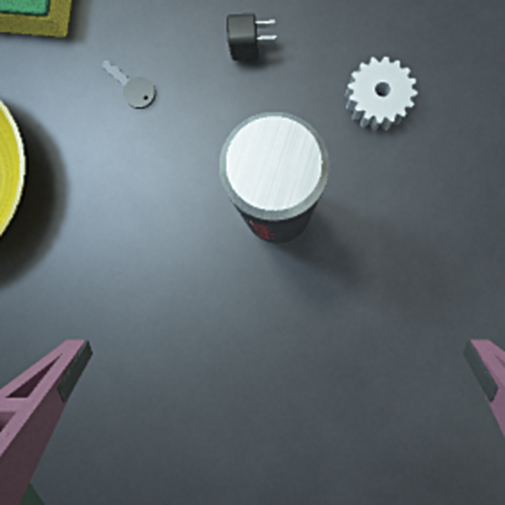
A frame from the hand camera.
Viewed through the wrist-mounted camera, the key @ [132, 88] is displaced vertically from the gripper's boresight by 1.0 in up.
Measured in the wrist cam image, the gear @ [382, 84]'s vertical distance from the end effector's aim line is 1.1 in up.
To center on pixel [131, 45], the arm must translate left.
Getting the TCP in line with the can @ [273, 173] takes 0.1 in left and 0.4 in up.
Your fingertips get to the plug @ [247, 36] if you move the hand 0.9 in left, 2.5 in up and 10.4 in forward.
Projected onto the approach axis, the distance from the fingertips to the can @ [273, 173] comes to 4.0 in.
